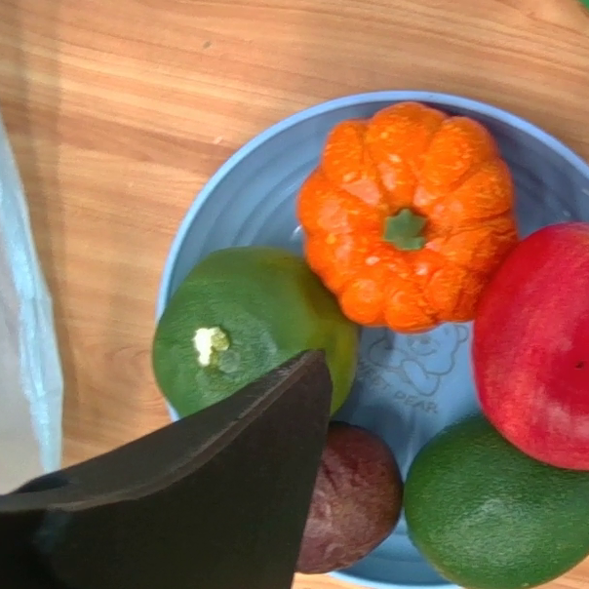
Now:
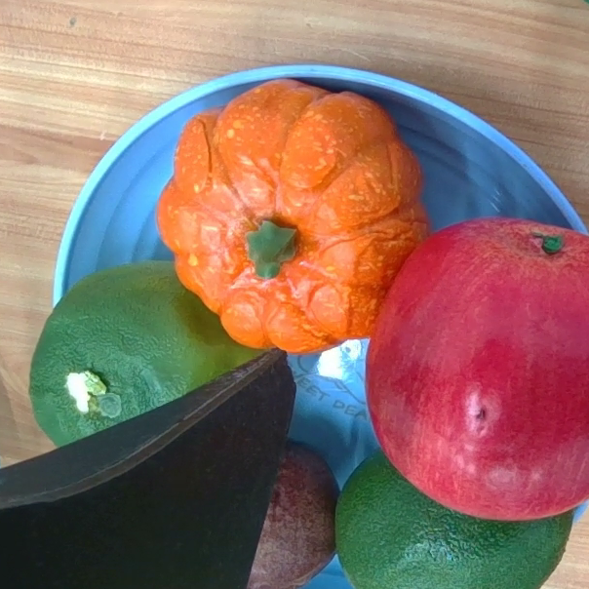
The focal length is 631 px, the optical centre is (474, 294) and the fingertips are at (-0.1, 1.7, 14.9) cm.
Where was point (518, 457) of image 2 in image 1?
out of view
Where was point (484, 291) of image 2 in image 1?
[586, 267]
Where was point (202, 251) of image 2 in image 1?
[341, 231]
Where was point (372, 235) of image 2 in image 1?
[490, 228]
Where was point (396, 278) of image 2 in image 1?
[501, 266]
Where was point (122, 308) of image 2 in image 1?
[253, 276]
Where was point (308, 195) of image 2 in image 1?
[443, 190]
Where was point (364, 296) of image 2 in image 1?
[474, 280]
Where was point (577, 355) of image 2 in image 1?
out of view
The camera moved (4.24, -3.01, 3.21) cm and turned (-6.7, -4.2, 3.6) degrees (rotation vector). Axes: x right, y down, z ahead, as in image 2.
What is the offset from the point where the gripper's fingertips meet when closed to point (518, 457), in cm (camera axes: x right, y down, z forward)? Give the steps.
In image 1: out of view, so can't triangulate
Estimated depth: about 13.9 cm
Right of the camera = (x - centre x) * depth / focal length = (518 - 474) * 13.9 / 631 = 1.0 cm
Down from the camera = (y - centre y) * depth / focal length = (457 - 294) * 13.9 / 631 = 3.6 cm
Offset = (right, down, depth) - fingertips = (1.0, 3.6, 13.9) - (-0.1, 1.7, 14.9) = (1.1, 1.9, -1.0) cm
Between the fingers? yes
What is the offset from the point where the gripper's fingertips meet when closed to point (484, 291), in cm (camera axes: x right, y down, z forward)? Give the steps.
In image 1: (586, 267)
Lens distortion: small
Without the rotation = (586, 267) rotated by (6.7, 4.2, -3.6) degrees = (632, 183)
Shift in x = 632 - 484 = 148 px
Pixels from centre = 632 - 474 = 158 px
Depth = (focal length * move right - pixels from centre * move ahead) / shift = (631 * 4.24 - 158 * 3.21) / 148 = (2675.44 - 507.18) / 148 = 2168.26 / 148 = 14.7 cm
Right of the camera = (x - centre x) * depth / focal length = (484 - 474) * 14.7 / 631 = 0.2 cm
Down from the camera = (y - centre y) * depth / focal length = (291 - 294) * 14.7 / 631 = -0.1 cm
Offset = (right, down, depth) - fingertips = (0.2, -0.1, 14.7) - (-0.1, 1.7, 14.9) = (0.3, -1.8, -0.2) cm
Between the fingers? maybe
